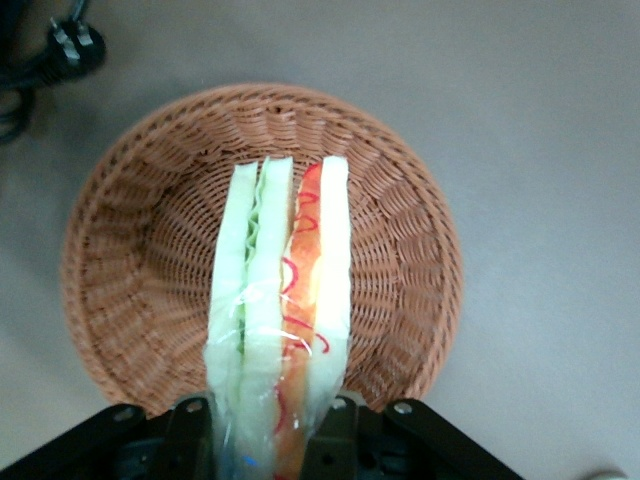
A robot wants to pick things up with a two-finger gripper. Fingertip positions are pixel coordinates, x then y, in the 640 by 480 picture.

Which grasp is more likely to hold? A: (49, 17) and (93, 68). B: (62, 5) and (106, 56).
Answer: A

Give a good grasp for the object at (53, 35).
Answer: [[49, 18], [90, 69]]

